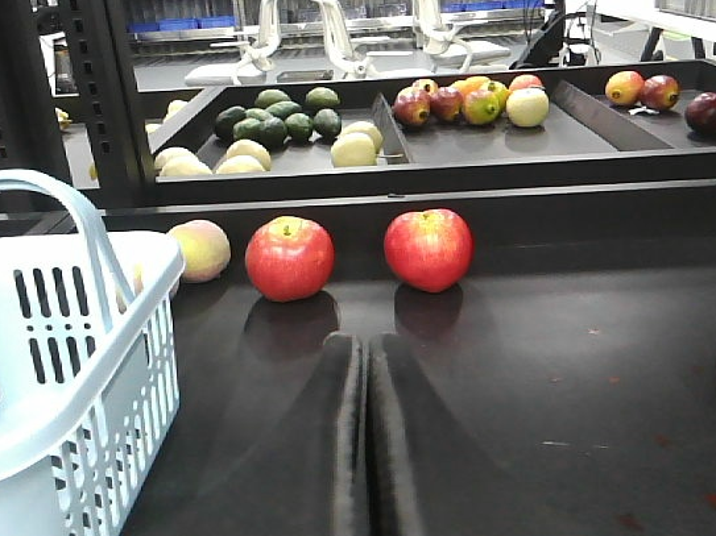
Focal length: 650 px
### What gripper opening do I need for the apple at pixel column 289, row 258 (millimeters)? Just the number.
96

### If I'm looking through this camera, how far away is the apple at pixel column 289, row 258 (millimeters)? Just the number.
686

